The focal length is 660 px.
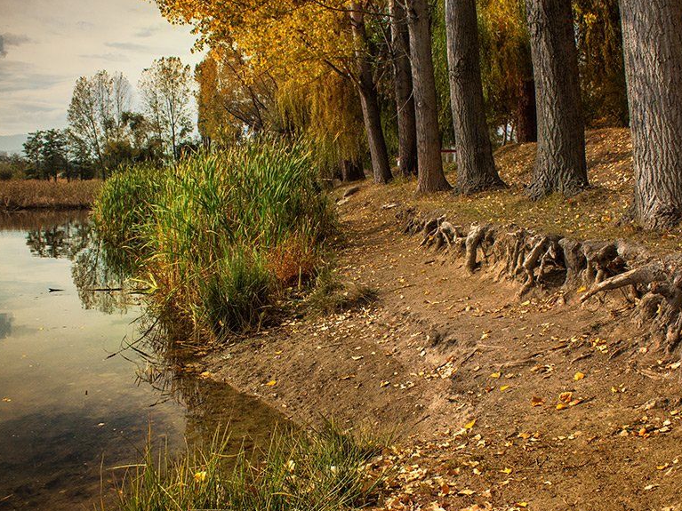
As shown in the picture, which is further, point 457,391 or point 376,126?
point 376,126

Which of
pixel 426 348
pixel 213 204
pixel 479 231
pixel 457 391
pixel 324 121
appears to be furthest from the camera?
pixel 324 121

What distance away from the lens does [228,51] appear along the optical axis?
22157mm

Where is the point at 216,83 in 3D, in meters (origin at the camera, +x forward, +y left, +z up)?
(31.71, 6.03, 8.35)

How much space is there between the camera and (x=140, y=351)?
26.1 ft

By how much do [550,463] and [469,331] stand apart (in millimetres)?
2144

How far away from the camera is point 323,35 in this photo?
13935 mm

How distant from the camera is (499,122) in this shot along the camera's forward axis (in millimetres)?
19896

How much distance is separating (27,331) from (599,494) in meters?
8.06

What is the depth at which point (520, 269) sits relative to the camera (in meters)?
6.24

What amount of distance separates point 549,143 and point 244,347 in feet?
15.4

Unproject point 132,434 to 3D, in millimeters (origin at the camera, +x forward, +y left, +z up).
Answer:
(5537, 1764, -1513)

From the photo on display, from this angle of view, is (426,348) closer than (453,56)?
Yes

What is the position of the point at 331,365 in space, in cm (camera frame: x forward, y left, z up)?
(637, 10, -106)

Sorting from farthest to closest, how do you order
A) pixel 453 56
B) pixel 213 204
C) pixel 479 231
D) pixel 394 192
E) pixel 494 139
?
pixel 494 139 → pixel 394 192 → pixel 453 56 → pixel 213 204 → pixel 479 231

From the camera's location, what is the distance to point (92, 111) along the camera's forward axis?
5413 cm

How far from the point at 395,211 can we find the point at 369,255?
2.66 m

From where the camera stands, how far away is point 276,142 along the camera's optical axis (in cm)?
1077

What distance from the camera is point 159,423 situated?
226 inches

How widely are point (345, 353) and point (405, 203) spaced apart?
6074 millimetres

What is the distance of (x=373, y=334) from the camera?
676 centimetres

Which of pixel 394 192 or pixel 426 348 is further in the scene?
pixel 394 192

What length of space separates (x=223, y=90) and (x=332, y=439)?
2890cm
